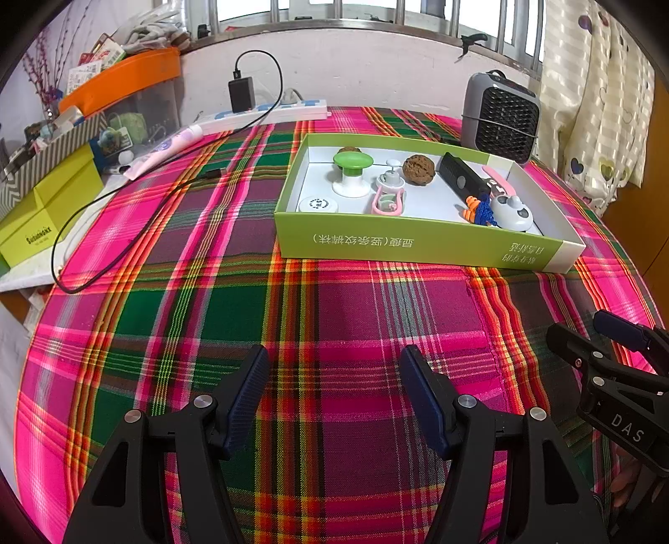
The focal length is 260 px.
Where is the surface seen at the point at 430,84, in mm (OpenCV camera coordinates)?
(230, -477, 445)

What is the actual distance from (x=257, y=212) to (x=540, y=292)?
0.756 ft

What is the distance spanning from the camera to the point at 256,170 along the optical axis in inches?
9.62

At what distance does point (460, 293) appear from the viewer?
0.147 meters

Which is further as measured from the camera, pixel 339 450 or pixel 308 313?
pixel 308 313

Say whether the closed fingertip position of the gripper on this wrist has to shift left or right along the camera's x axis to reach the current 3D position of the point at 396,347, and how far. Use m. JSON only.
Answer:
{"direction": "right", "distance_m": 0.032}

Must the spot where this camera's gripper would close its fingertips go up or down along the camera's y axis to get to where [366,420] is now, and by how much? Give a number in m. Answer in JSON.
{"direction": "down", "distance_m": 0.026}

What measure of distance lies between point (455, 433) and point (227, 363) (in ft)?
0.355

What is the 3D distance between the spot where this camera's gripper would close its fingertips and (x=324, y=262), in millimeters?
58

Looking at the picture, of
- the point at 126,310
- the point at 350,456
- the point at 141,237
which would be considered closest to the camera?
the point at 350,456

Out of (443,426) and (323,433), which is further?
(323,433)

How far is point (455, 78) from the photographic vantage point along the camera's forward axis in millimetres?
423

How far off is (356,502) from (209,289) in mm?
143

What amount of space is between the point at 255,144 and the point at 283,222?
24.2 cm

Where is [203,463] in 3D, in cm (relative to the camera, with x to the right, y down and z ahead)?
(-3.3, 4.5, 4.7)

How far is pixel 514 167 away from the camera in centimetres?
21.9

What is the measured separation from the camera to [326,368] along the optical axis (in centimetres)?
12.0

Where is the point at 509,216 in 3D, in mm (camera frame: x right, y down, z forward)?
(151, -58, 179)

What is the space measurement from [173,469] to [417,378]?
0.400ft

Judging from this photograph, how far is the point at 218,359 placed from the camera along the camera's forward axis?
12.1 centimetres

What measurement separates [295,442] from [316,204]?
0.462 feet

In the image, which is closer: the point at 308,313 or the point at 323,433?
the point at 323,433

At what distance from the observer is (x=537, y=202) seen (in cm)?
19.2

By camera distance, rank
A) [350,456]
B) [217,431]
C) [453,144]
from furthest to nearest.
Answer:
[453,144]
[350,456]
[217,431]

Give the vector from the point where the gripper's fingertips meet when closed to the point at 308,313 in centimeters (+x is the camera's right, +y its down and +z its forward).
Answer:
(-1.4, -1.9, 0.9)

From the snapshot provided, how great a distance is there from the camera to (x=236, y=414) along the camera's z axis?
0.071m

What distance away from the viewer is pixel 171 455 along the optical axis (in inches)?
3.41
